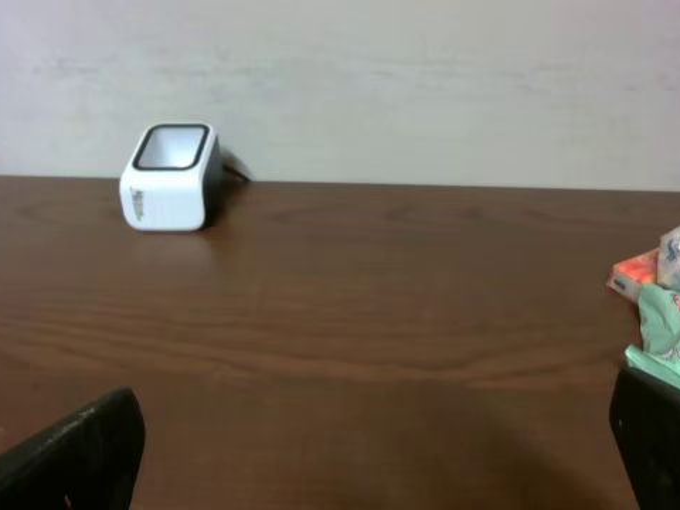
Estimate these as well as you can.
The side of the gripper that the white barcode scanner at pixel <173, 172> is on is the left.
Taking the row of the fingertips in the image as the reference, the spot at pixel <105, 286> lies above it.
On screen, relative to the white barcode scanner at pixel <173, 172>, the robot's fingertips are lower.
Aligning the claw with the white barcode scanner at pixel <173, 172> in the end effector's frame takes 20.1 cm left and 5.0 cm down.
